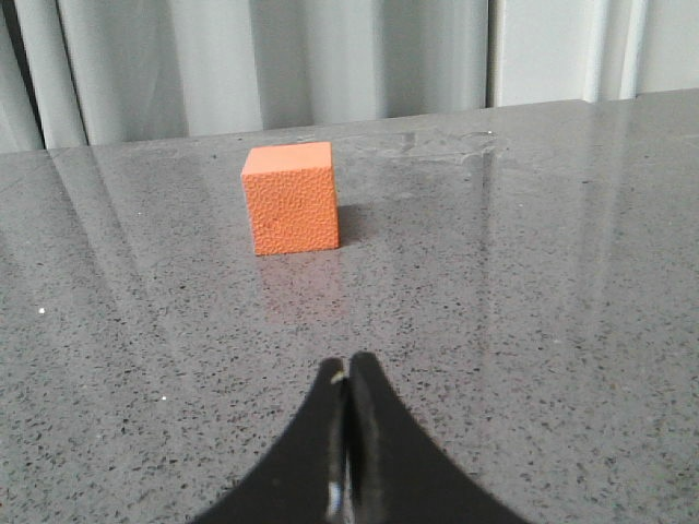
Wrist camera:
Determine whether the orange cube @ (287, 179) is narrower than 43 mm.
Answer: no
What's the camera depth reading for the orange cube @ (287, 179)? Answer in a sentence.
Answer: The camera's distance to the orange cube @ (287, 179) comes out to 349 mm.
